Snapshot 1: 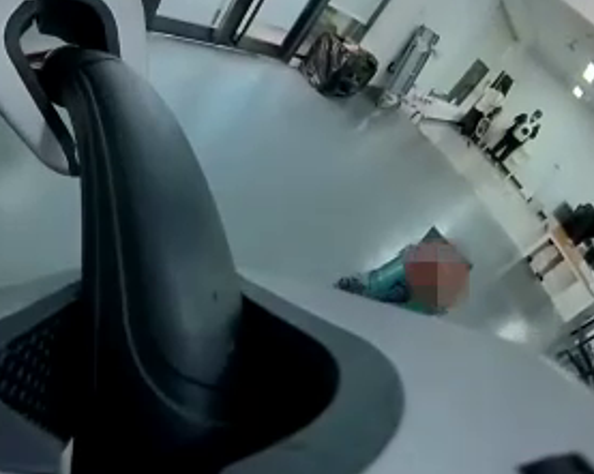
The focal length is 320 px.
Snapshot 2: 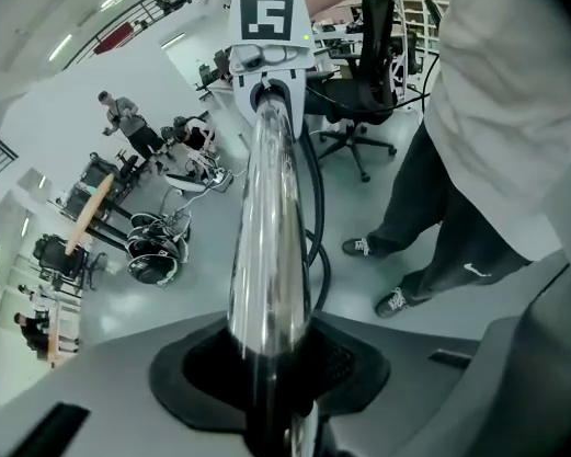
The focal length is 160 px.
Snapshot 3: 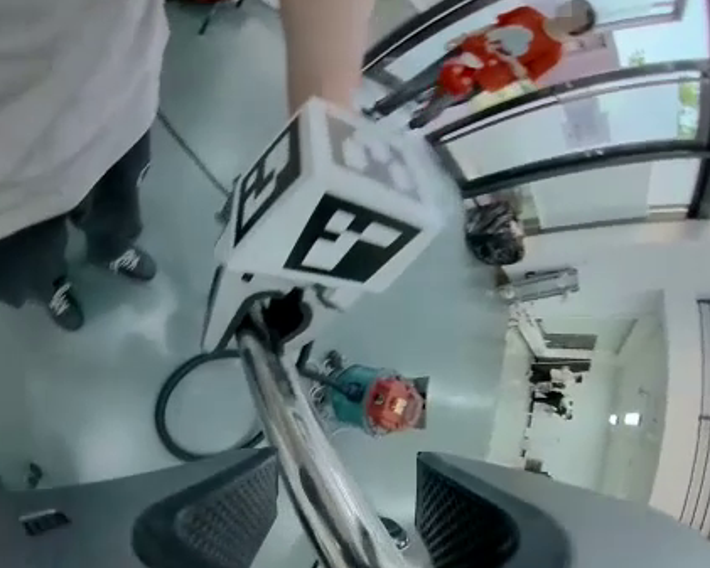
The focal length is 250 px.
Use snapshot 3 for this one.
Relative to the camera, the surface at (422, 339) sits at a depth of 1.99 metres.
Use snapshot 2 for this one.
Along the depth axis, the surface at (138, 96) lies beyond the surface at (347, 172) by 0.81 metres.
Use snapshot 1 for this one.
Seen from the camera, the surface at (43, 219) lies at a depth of 0.91 metres.
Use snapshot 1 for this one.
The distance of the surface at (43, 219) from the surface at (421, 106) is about 5.44 metres.
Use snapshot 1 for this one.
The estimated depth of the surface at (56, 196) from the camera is 0.97 metres.
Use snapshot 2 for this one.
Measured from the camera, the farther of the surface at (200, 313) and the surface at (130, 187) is the surface at (130, 187).
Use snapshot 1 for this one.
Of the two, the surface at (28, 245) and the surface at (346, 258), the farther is the surface at (346, 258).
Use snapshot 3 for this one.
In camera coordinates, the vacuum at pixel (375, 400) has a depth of 1.01 metres.
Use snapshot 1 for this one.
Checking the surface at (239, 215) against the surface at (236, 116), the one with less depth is the surface at (239, 215).
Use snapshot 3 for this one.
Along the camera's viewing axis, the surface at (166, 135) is 0.89 metres out.
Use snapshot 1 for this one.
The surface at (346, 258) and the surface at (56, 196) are 1.45 metres apart.
